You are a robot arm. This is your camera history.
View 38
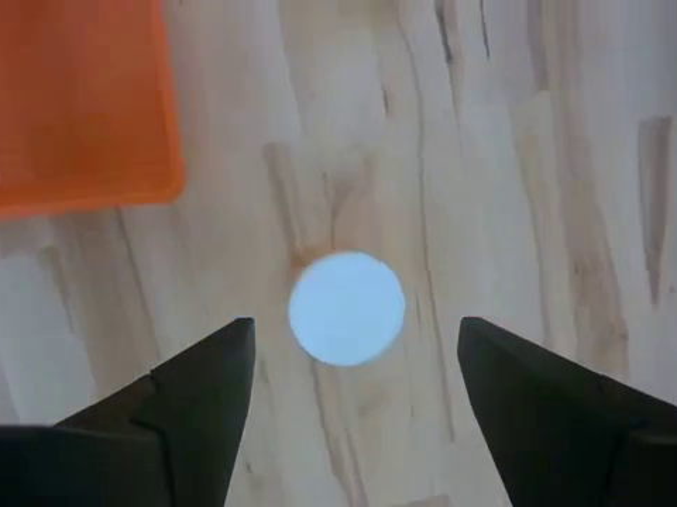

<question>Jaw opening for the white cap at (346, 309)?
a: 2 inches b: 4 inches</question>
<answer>a</answer>
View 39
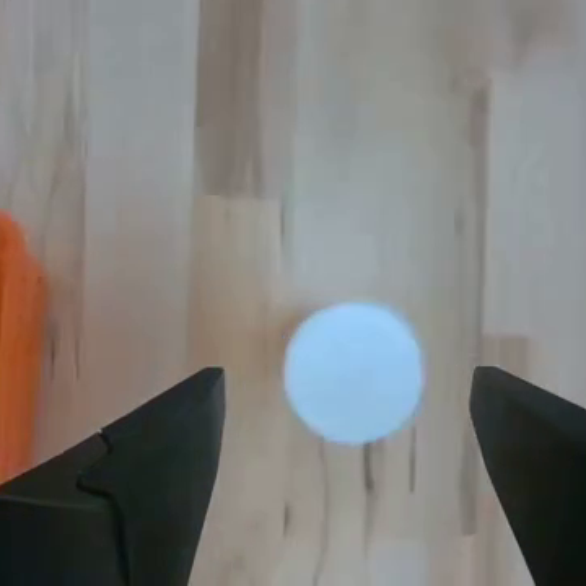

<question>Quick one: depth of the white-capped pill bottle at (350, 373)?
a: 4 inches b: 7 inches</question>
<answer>b</answer>
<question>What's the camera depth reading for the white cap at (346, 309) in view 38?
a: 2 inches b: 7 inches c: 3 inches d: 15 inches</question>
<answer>b</answer>
